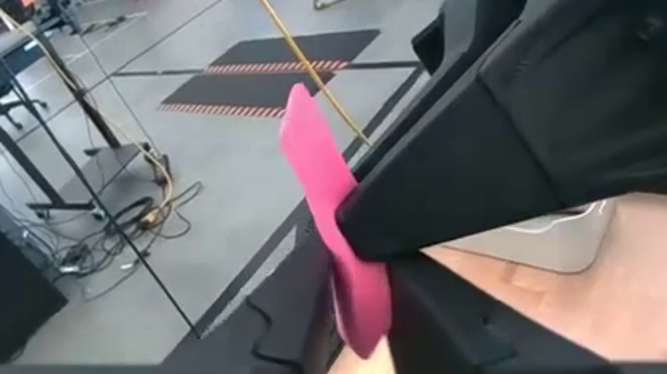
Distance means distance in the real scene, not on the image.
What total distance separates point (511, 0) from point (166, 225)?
2.520m

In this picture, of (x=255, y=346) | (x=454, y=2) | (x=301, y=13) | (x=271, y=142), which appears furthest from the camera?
(x=301, y=13)

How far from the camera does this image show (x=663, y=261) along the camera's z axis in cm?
48.4

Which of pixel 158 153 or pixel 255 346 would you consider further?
pixel 158 153

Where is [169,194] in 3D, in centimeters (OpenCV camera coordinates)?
(-86.6, 4.1, 267.6)

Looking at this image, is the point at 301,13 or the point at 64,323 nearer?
the point at 64,323

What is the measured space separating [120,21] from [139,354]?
499.6 centimetres

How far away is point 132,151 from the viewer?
3020mm

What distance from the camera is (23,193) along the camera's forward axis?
10.210 feet

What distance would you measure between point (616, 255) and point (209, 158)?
2558 mm

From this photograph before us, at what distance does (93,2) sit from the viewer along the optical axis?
545.0 cm

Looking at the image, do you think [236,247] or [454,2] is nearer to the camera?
[454,2]

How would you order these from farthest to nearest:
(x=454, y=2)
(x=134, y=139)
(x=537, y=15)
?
(x=134, y=139) > (x=454, y=2) > (x=537, y=15)

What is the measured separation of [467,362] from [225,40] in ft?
15.240

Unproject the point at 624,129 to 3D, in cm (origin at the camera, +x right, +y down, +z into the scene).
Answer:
(4.9, -1.0, 8.9)

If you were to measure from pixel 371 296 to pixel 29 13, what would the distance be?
295.9cm

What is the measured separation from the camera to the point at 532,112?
0.089 meters

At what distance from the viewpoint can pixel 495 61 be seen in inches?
3.47

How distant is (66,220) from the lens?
2.852 metres

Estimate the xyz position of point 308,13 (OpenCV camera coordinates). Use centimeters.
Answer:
(-21.7, -144.1, 422.8)

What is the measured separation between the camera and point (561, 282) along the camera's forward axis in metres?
0.504

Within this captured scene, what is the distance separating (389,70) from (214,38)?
2207 millimetres

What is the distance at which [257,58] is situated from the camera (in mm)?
3800
